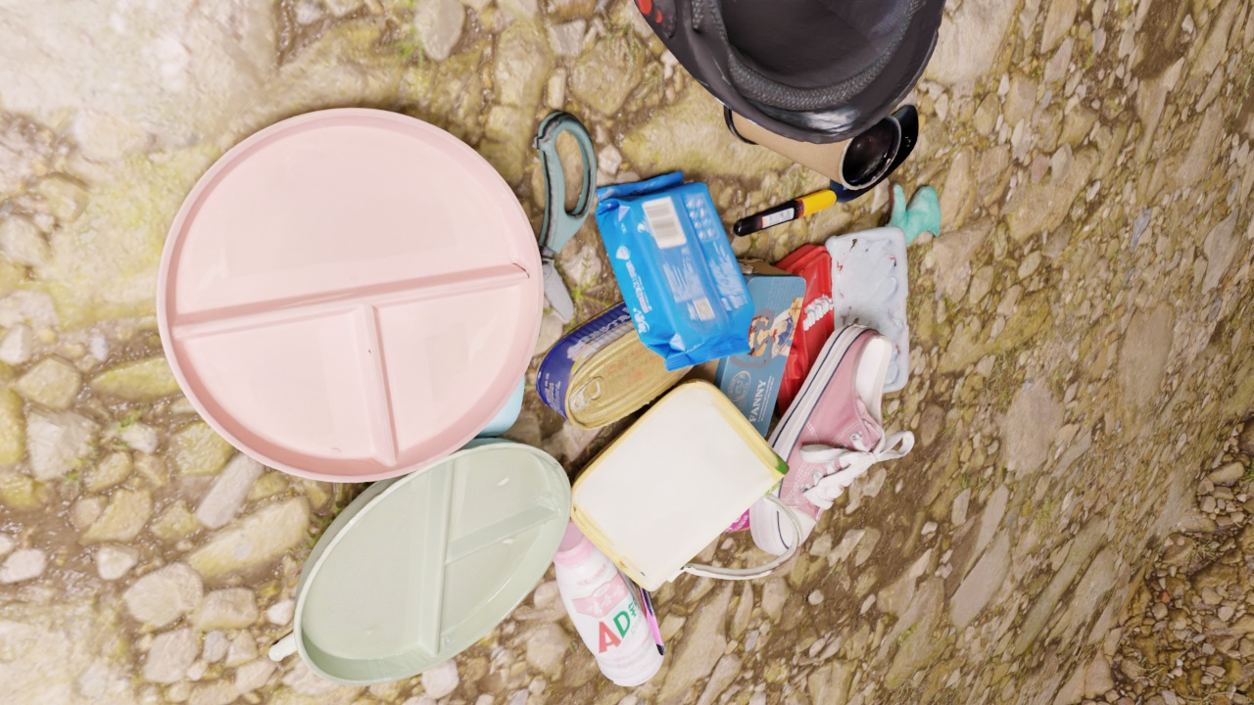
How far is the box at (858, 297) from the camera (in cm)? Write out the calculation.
Opposite edges: (884, 226), (884, 393)
True span ≈ 17.1 cm
Apparent span = 393 − 226 = 167 px
Focal length ≈ 900 px
Depth = focal length × true span / apparent span = 900 × 17.1 / 167 = 92.2 cm
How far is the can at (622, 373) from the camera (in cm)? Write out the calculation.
Opposite edges: (536, 389), (689, 367)
True span ≈ 12.8 cm
Apparent span = √((689 − 536)² + (389 − 367)²) = 155 px
Depth = focal length × true span / apparent span = 900 × 12.8 / 155 = 74.3 cm
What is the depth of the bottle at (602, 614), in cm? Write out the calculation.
Opposite edges: (565, 532), (652, 677)
True span ≈ 15.7 cm
Apparent span = √((652 − 565)² + (677 − 532)²) = 169 px
Depth = focal length × true span / apparent span = 900 × 15.7 / 169 = 83.6 cm
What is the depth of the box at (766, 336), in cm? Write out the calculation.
Opposite edges: (800, 276), (745, 417)
True span ≈ 13.9 cm
Apparent span = √((800 − 745)² + (417 − 276)²) = 151 px
Depth = focal length × true span / apparent span = 900 × 13.9 / 151 = 82.8 cm
